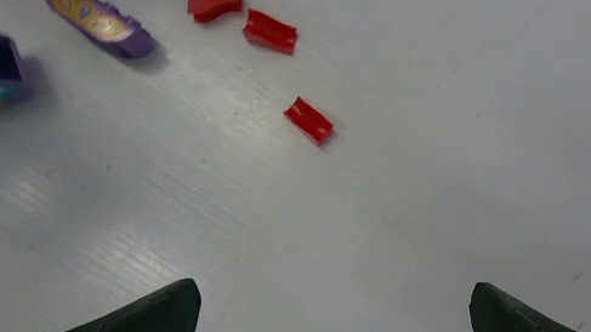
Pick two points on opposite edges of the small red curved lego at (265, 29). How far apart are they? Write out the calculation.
Actual span ≈ 3.3 cm
Opposite edges: (247, 24), (296, 39)
Span in pixels = √((296 - 247)² + (39 - 24)²) = 51 px
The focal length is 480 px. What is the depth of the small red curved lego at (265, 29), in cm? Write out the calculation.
Distance = focal length × actual span / span in pixels = 480 × 3.3 / 51 = 31.1 cm
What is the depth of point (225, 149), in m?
0.323
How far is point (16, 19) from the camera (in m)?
0.315
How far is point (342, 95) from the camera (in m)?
0.325
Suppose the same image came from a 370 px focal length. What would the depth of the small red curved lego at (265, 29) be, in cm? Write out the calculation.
Distance = focal length × actual span / span in pixels = 370 × 3.3 / 51 = 23.9 cm
